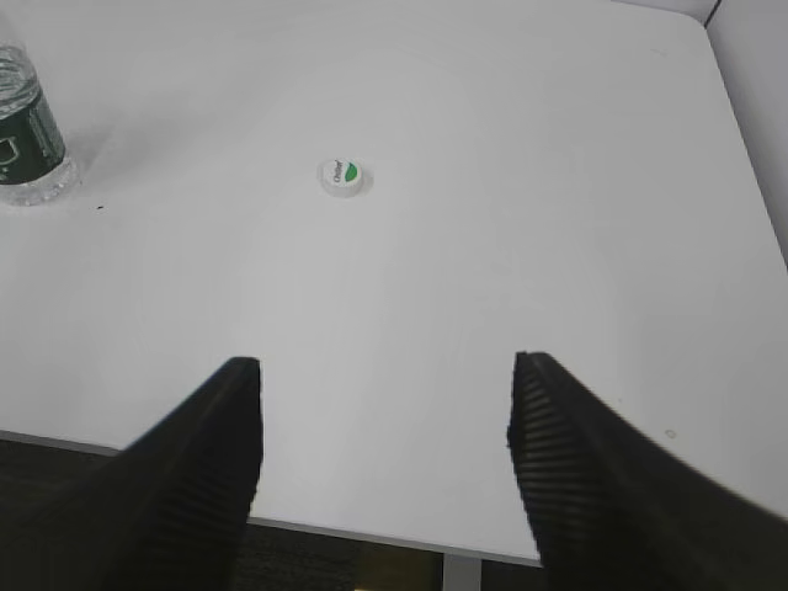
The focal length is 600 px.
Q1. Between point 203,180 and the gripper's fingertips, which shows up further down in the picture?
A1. In the picture, the gripper's fingertips appear further down.

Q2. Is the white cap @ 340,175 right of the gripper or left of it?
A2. From what I can see, left.

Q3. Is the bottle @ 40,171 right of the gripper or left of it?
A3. From what I can see, left.

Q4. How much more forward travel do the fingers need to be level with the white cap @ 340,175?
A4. Looks like 34.1 cm.

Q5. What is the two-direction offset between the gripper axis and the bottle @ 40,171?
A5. It's 22.5 cm left and 3.2 cm down in the gripper's frame.

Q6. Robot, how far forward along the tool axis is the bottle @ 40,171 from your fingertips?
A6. About 29.9 cm along the axis.

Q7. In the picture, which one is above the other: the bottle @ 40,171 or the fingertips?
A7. The bottle @ 40,171 appears above the fingertips in the picture.

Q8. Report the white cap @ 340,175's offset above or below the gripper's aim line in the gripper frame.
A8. Shift 4.7 cm down.

